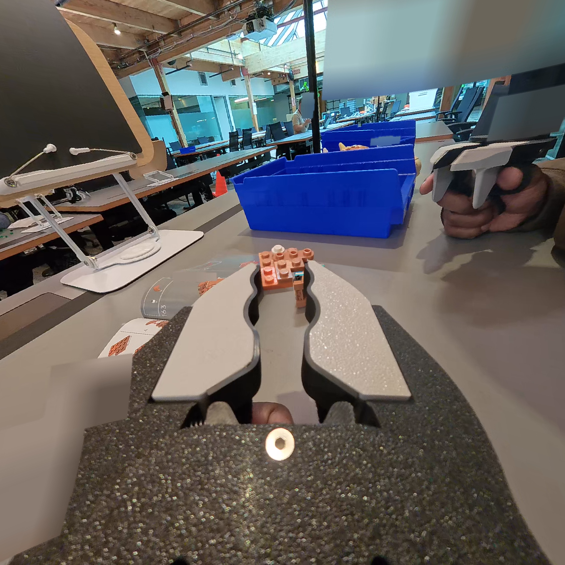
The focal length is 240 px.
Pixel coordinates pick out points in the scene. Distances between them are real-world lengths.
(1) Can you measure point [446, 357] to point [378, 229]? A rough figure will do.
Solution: Roughly 22 cm.
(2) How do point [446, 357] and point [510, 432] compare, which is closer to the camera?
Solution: Point [510, 432].
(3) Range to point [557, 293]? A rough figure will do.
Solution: Roughly 23 cm.
